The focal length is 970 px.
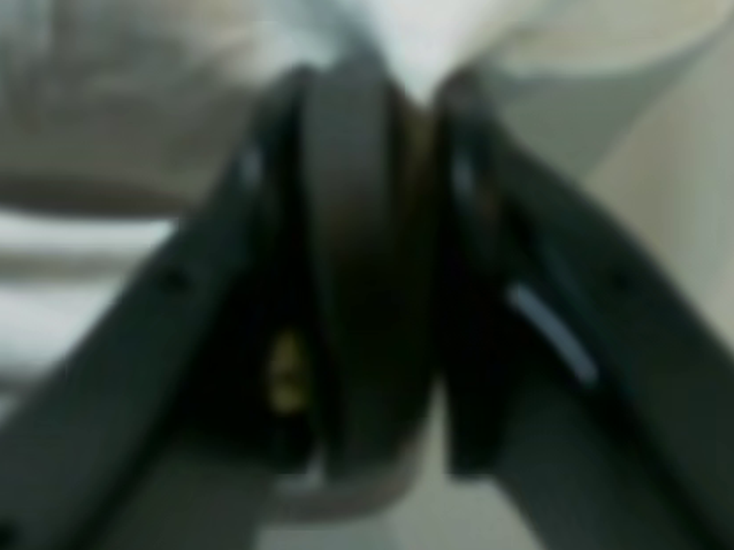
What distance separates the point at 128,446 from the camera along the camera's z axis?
67mm

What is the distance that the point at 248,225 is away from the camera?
92 mm

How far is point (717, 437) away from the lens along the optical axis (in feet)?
0.216

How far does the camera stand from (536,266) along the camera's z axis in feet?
0.279

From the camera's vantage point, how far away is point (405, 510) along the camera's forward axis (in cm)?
19.7
